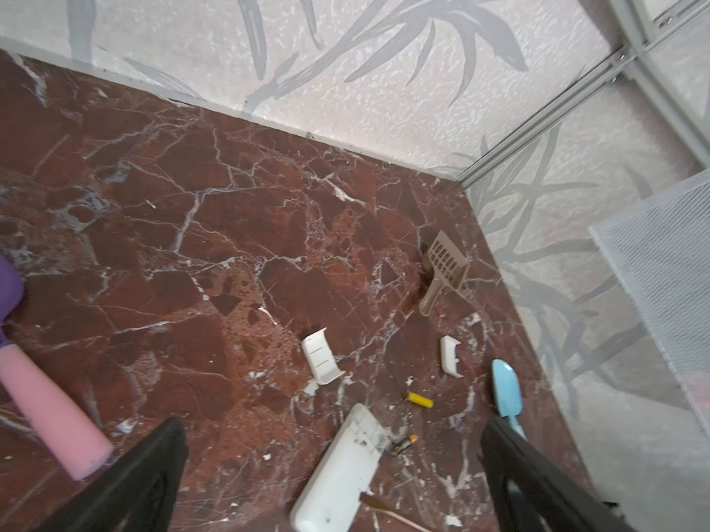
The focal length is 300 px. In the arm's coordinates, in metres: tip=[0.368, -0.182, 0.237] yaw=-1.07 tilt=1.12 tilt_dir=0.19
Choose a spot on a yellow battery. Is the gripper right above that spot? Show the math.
Yellow battery: at (417, 399)
Going straight down, the gripper lands at: (189, 458)
Gap right in the picture ≈ 0.275 m
Gap up in the picture ≈ 0.065 m
Picture right, in the arm's axes = (cos(yaw), sin(yaw)) = (cos(-1.07), sin(-1.07)) = (0.480, -0.877)
Picture up, in the arm's axes = (-sin(yaw), cos(yaw)) = (0.877, 0.480)
Move = gap right * picture right + gap up * picture up = 0.275 * (0.480, -0.877) + 0.065 * (0.877, 0.480) = (0.189, -0.210) m
Target = tip + move = (0.368, -0.182) + (0.189, -0.210) = (0.557, -0.392) m
Length of the move = sqrt(0.189^2 + (-0.210)^2) = 0.283 m
Lined up (within 0.02 m)? 0.283 >= 0.02, so no
